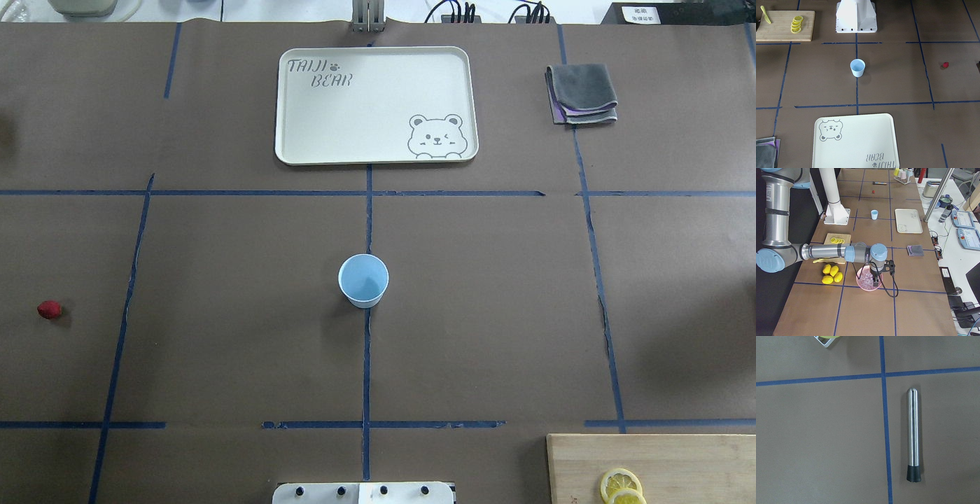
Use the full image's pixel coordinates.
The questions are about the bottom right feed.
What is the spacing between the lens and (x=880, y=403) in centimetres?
38.1

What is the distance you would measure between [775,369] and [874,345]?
24.0cm

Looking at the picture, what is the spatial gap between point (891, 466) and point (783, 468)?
0.261 metres

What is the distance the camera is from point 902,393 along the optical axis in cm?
37.8

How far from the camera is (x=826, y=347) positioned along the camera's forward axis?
37.5 centimetres

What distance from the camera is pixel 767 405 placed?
390mm

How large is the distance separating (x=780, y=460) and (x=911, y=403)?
0.341m

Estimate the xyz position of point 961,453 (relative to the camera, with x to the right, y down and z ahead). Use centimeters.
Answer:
(21.9, 7.7, 38.1)

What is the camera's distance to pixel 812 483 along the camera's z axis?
15.63 inches

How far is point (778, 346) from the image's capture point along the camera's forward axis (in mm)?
382

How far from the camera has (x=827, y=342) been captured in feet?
1.197

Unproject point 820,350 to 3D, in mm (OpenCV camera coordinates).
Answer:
(-111, -163, 379)

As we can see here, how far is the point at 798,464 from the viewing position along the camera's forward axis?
396mm

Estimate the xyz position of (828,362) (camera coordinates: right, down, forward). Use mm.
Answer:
(-91, -137, 380)

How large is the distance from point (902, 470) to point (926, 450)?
0.245 ft

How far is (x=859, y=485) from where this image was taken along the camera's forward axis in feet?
1.290

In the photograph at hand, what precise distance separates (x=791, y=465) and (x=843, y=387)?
0.227 metres

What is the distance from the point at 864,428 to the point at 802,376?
7.50 inches
